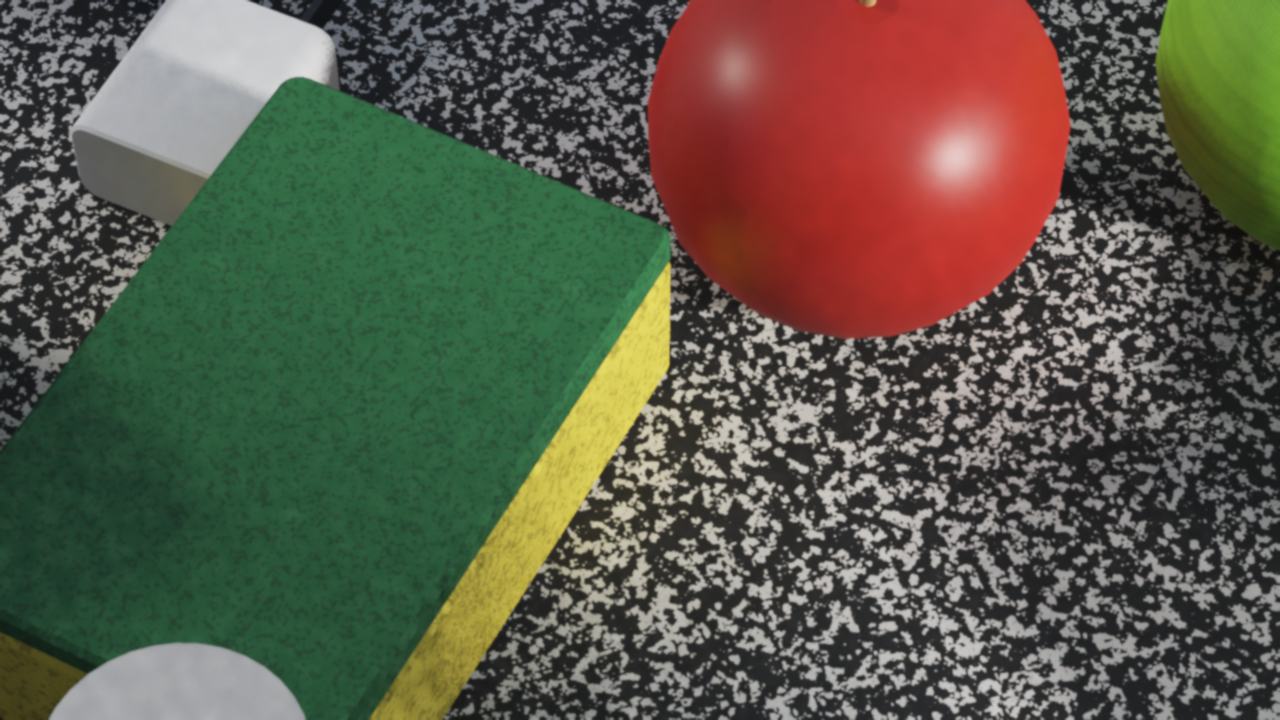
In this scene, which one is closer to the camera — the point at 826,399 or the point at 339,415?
the point at 339,415

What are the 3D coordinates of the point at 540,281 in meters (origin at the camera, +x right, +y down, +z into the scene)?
(-0.015, -0.012, 0.537)

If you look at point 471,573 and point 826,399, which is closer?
point 471,573

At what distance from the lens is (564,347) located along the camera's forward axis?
0.529 m

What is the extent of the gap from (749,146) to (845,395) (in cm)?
5.4

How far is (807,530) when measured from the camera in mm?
552

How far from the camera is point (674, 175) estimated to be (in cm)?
54.6

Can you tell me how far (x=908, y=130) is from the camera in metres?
0.528

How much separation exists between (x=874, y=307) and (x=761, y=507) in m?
0.037

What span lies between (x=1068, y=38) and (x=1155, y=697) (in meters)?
0.131

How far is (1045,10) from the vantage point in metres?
0.615

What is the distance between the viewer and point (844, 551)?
1.805 ft

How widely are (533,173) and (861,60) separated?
55 millimetres

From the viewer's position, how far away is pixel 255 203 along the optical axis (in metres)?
0.545

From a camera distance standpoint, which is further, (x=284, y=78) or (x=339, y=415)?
(x=284, y=78)

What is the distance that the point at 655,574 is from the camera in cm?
54.8

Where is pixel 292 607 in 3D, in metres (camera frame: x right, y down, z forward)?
(-0.049, 0.035, 0.503)

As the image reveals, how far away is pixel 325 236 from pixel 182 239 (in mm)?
22

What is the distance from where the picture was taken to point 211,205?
1.788 feet

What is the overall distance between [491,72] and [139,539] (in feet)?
0.430

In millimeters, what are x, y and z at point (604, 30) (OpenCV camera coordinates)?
(-6, -57, 612)
